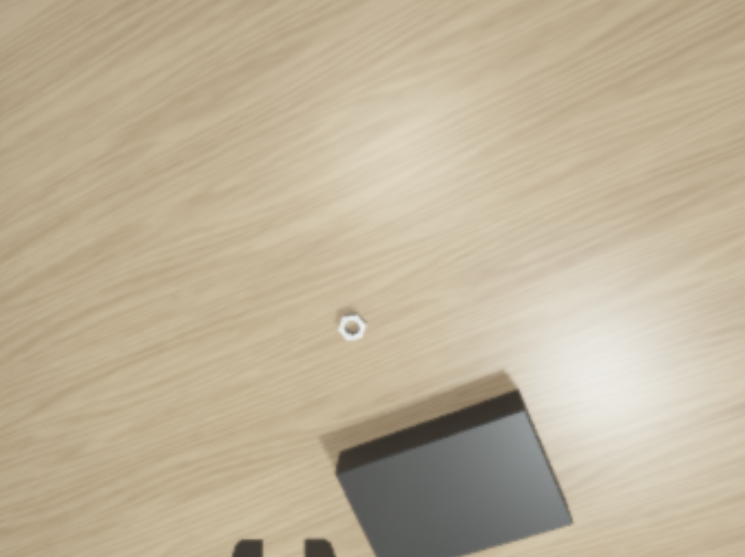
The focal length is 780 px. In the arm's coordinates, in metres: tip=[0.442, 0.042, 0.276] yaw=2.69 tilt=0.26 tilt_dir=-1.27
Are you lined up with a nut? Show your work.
Nut: at (352, 317)
Spot straight below the gripper: (371, 248)
Error right in the image ≈ -0.008 m
Error up in the image ≈ -0.036 m
Image right, in the arm's axes = (cos(yaw), sin(yaw)) = (cos(2.69), sin(2.69)) = (-0.900, 0.436)
Image up, in the arm's axes = (-sin(yaw), cos(yaw)) = (-0.436, -0.900)
Move = error right · image right + error up · image up = -0.008 · (-0.900, 0.436) + (-0.036) · (-0.436, -0.900) = (0.023, 0.029) m
New position = tip + move = (0.442, 0.042) + (0.023, 0.029) = (0.465, 0.071) m
Length of the move = √(0.023² + 0.029²) = 0.037 m
Lined up (within 0.02 m)? 0.037 ≥ 0.02, so no
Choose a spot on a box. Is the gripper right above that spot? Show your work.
Box: at (454, 485)
Spot straight below the gripper: (371, 248)
Error right in the image ≈ 0.048 m
Error up in the image ≈ -0.119 m
Image right, in the arm's axes = (cos(yaw), sin(yaw)) = (cos(2.69), sin(2.69)) = (-0.900, 0.436)
Image up, in the arm's axes = (-sin(yaw), cos(yaw)) = (-0.436, -0.900)
Move = error right · image right + error up · image up = 0.048 · (-0.900, 0.436) + (-0.119) · (-0.436, -0.900) = (0.009, 0.128) m
New position = tip + move = (0.442, 0.042) + (0.009, 0.128) = (0.451, 0.170) m
Length of the move = √(0.009² + 0.128²) = 0.128 m
Lined up (within 0.02 m)? 0.128 ≥ 0.02, so no
